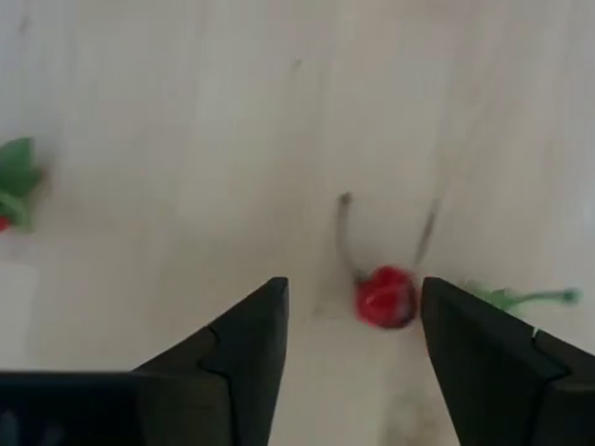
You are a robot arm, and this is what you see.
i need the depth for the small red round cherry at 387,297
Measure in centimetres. 15.0 centimetres
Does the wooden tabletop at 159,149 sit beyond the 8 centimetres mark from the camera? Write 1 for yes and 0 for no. 1
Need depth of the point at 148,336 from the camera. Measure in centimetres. 16.2 centimetres
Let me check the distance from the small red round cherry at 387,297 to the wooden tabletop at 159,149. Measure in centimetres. 10.6 centimetres
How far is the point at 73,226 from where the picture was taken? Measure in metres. 0.160 metres
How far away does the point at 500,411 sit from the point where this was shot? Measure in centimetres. 6.2 centimetres
